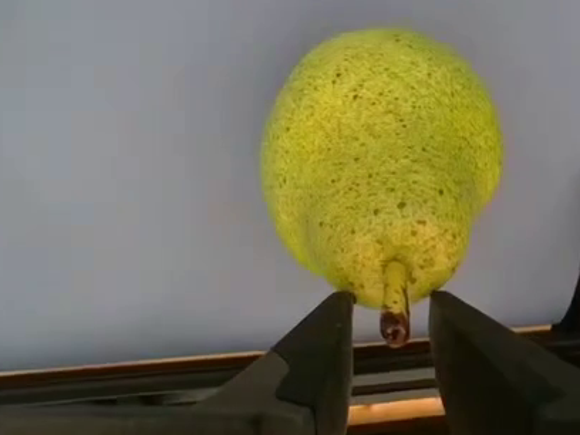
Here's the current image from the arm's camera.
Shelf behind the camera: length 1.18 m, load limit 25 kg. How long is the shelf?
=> The shelf is 1.18 m long.
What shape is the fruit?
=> Rounded, narrowing towards the stem
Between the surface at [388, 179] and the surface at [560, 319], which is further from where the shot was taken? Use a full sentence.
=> Of the two, the surface at [560, 319] and the surface at [388, 179], the farther is the surface at [560, 319].
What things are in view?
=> A pear, gripper fingers, a pale surface
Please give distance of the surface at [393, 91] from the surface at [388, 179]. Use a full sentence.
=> The surface at [388, 179] lies at a distance from the surface at [393, 91] of about 2.6 cm.
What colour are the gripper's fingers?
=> Black
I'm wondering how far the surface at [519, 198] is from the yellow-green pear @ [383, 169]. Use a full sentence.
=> Measured point to point, the yellow-green pear @ [383, 169] and the surface at [519, 198] are 12.1 cm apart.
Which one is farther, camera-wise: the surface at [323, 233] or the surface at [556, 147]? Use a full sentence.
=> For the surface at [323, 233] versus the surface at [556, 147], the deeper object is the surface at [556, 147].
